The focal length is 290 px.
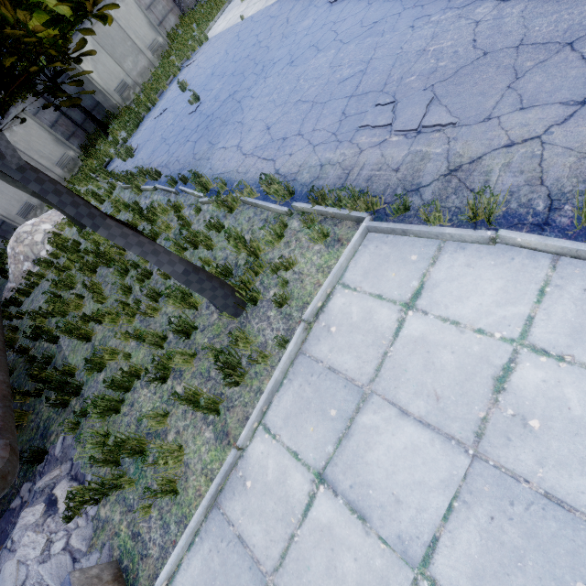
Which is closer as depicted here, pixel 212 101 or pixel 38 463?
pixel 38 463

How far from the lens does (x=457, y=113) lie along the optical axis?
409 centimetres

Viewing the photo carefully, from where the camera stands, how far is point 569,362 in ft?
7.68

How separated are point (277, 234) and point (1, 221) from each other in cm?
2269

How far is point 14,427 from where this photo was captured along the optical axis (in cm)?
516

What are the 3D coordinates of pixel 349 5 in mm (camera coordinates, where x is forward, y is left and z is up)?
(7582, -1457, 7452)

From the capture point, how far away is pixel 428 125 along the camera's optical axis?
13.6 ft

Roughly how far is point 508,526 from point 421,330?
5.29 ft

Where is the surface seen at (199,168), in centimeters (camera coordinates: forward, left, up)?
(803, 257, 340)

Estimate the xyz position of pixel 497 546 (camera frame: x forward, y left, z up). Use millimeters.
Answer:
(2111, -1475, -1824)

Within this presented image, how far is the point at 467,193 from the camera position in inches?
136

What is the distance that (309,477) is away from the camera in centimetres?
300

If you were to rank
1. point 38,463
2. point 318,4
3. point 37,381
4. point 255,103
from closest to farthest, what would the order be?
point 38,463, point 37,381, point 255,103, point 318,4

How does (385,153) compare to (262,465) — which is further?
(385,153)

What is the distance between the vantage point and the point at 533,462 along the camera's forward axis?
2.20 m

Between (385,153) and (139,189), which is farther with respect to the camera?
(139,189)

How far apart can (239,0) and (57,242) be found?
582 inches

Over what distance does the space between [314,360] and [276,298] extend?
1190 mm

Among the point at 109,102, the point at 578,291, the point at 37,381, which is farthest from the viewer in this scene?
the point at 109,102

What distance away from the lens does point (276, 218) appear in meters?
4.78

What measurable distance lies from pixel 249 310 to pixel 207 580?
3.11 meters

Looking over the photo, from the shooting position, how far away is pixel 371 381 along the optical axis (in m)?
3.09

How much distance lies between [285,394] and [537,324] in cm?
262
